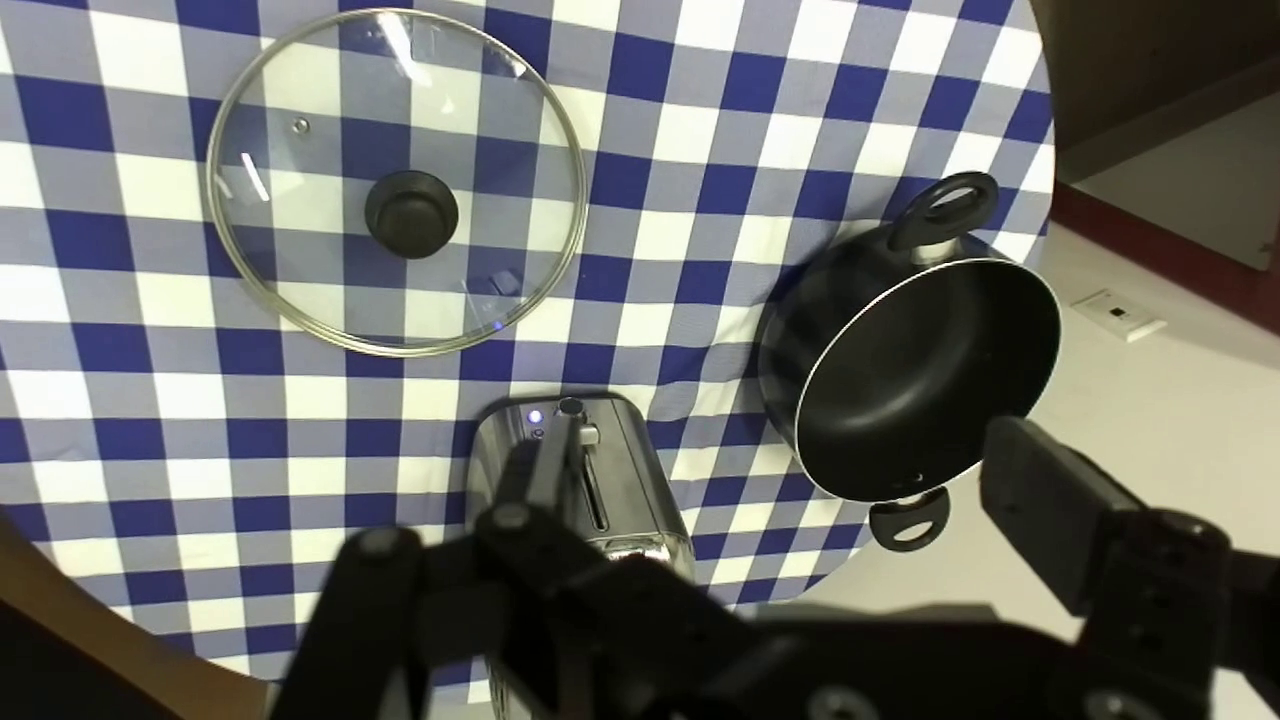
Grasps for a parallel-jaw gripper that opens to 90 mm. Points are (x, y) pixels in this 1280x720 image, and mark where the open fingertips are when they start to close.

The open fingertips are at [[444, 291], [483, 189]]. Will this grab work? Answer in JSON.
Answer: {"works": false, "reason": "slips"}

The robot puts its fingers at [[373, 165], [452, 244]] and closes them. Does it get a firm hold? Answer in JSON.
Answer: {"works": true}

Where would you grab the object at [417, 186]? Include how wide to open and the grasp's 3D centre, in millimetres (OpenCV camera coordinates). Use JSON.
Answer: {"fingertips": [[348, 201], [471, 209]], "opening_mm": 80, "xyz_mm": [-156, -107, 503]}

